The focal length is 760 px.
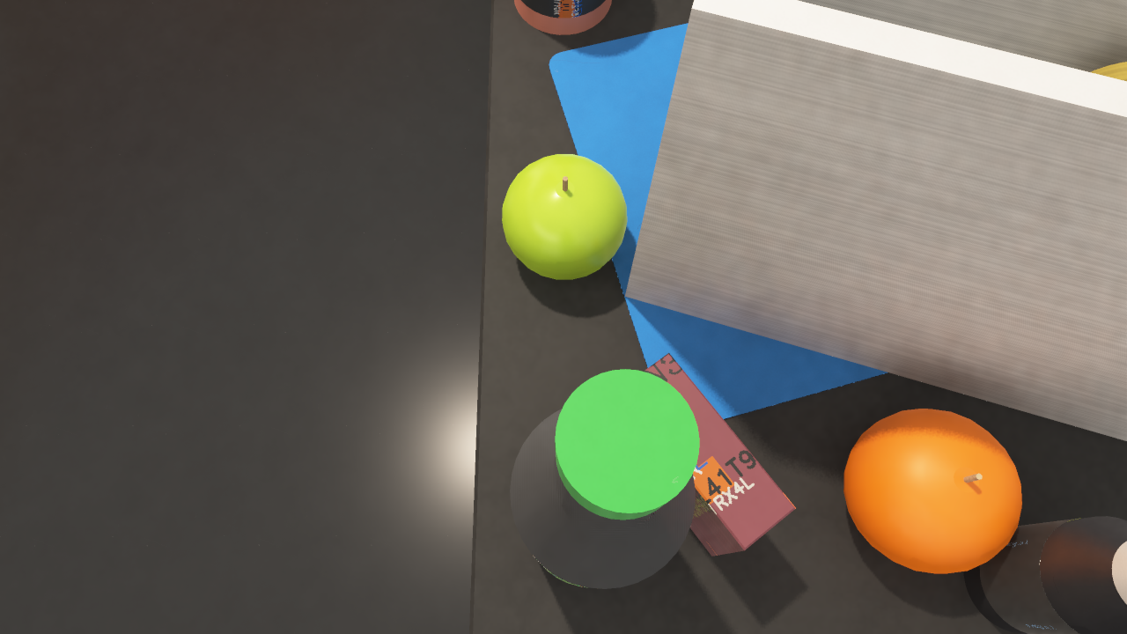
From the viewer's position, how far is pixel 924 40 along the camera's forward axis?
0.203 m

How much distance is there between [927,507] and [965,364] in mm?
84

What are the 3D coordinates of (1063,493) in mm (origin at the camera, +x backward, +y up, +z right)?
(-382, -89, 251)

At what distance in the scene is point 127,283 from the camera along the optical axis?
49.29 inches

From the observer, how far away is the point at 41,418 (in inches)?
46.32

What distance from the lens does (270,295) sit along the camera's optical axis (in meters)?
1.246

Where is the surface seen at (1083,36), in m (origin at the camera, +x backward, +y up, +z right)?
(-0.399, 0.147, 0.273)

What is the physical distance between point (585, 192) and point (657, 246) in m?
0.048

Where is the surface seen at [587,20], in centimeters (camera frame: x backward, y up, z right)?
(-46.6, 18.2, 1.5)

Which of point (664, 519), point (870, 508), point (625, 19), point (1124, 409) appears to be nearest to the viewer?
point (664, 519)

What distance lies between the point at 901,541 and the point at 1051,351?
10.4cm

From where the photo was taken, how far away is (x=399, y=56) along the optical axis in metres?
1.404

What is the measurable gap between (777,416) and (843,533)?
6.4 centimetres

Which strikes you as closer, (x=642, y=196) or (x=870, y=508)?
(x=870, y=508)

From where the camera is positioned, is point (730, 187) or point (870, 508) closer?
point (730, 187)

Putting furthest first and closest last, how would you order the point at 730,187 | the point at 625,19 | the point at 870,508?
the point at 625,19
the point at 870,508
the point at 730,187

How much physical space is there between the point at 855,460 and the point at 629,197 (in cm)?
18.6

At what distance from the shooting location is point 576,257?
0.374 metres

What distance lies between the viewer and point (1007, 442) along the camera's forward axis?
39.0 cm

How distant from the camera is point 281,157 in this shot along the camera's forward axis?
4.371ft

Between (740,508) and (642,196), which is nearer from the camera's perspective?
(740,508)

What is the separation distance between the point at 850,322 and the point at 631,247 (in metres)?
0.124

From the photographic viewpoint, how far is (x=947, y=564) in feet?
1.062
